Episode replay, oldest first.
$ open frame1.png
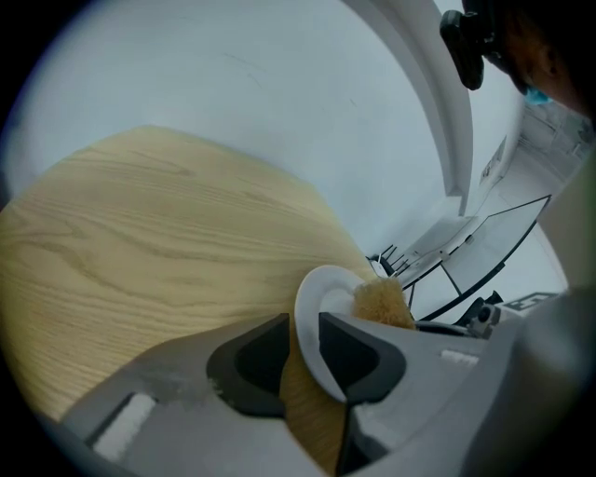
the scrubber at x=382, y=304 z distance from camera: 11.7 centimeters
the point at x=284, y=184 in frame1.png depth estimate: 33.5 centimeters
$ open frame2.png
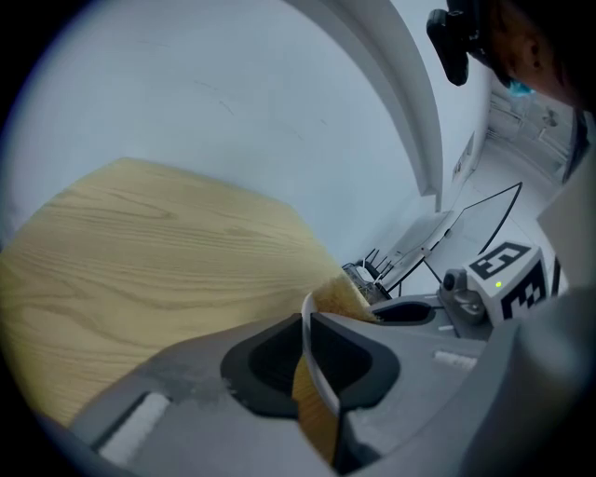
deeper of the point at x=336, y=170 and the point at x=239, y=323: The point at x=336, y=170
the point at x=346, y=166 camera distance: 55.1 centimeters
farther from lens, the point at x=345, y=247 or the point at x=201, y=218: The point at x=345, y=247
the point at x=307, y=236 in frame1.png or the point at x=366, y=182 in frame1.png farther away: The point at x=366, y=182 in frame1.png
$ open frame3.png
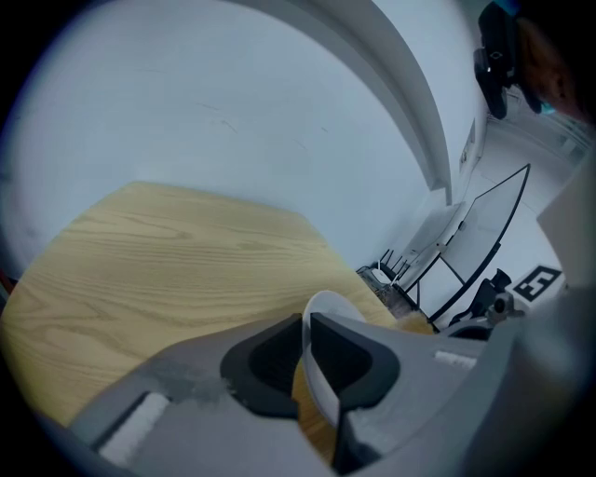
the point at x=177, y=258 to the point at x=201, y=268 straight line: 3.9 centimeters
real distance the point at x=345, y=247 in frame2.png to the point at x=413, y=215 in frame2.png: 95.2 centimeters
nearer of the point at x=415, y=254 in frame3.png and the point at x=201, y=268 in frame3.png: The point at x=201, y=268 in frame3.png
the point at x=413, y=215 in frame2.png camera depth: 126.4 centimeters
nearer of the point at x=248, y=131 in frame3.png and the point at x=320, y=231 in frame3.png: The point at x=248, y=131 in frame3.png
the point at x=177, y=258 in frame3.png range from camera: 15.3 centimeters
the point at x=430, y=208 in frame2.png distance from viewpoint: 131.6 centimeters
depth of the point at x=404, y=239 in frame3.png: 131.5 centimeters
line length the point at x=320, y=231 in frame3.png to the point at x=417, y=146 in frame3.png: 82.6 centimeters
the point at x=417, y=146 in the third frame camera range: 61.9 centimeters
